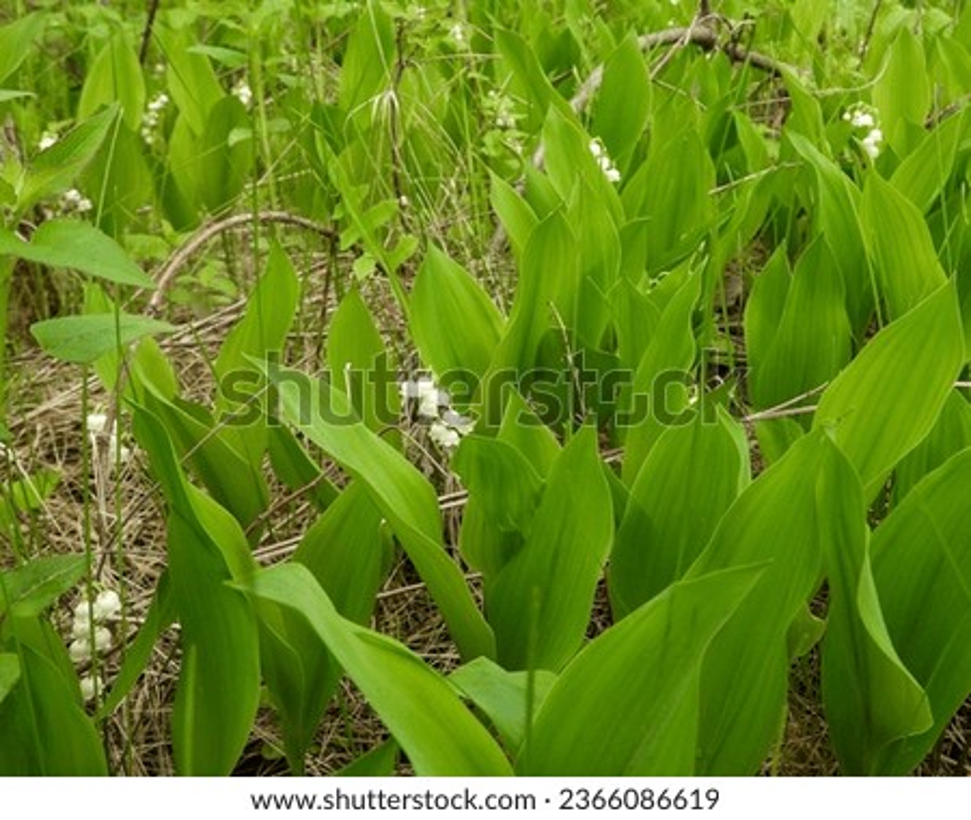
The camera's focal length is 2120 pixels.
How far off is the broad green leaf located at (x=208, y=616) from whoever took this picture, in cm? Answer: Approximately 87.3 cm.
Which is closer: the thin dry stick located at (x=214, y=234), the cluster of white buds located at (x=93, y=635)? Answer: It's the cluster of white buds.
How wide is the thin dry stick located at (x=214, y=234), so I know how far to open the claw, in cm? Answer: Probably around 0.6 cm.
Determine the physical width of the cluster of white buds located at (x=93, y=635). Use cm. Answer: Probably around 1.8 cm.
